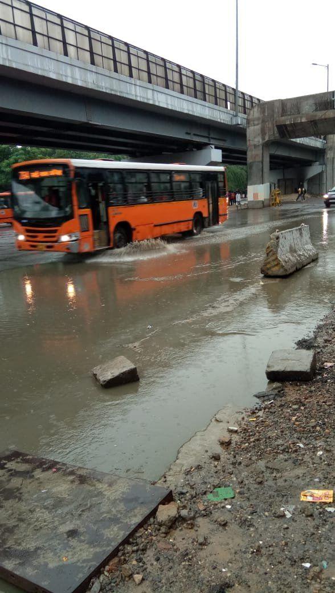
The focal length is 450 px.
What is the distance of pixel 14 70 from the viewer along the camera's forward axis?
1798 centimetres

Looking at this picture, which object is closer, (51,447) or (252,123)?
(51,447)

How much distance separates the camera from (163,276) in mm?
10898

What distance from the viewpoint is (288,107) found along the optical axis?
122 feet

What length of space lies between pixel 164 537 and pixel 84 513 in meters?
0.51

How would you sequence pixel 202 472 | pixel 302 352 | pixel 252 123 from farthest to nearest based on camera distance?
pixel 252 123, pixel 302 352, pixel 202 472

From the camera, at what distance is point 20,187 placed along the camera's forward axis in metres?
13.7

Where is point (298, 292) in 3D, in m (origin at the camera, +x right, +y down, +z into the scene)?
(2.51, -0.08, 8.56)

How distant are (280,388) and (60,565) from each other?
282 cm

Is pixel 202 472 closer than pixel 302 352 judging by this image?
Yes

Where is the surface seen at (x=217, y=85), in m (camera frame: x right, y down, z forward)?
(4.09, -17.06, 36.34)

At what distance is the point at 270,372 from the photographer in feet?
15.3

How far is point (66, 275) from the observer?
1224 cm

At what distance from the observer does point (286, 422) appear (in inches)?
148

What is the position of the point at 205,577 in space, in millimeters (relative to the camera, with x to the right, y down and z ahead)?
(191, 1415, 2262)

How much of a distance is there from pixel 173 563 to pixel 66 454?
1540mm

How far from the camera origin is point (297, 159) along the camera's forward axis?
63188mm

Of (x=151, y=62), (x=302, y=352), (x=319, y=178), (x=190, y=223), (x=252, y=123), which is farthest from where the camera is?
(x=319, y=178)

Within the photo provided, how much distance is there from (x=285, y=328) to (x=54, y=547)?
468 centimetres

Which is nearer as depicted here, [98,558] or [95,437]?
[98,558]

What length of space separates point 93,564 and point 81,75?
22.4m

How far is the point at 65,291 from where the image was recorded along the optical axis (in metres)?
10.0

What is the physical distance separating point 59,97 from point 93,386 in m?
20.5
